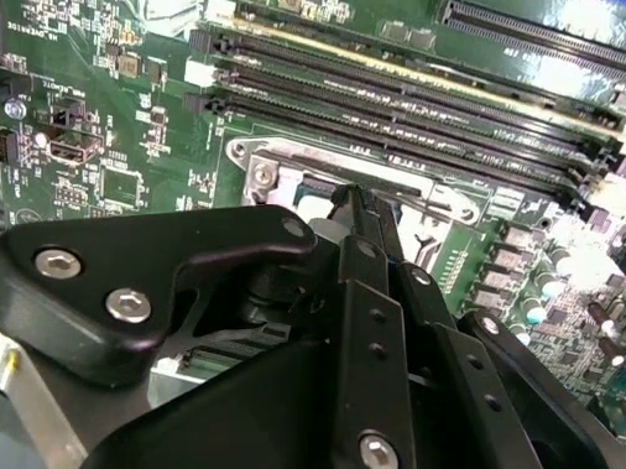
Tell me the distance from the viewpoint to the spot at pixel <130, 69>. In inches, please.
roughly 7.2 inches
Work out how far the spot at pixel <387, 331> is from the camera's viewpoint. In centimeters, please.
roughly 9.1 centimeters
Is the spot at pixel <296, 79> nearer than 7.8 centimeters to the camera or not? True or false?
false
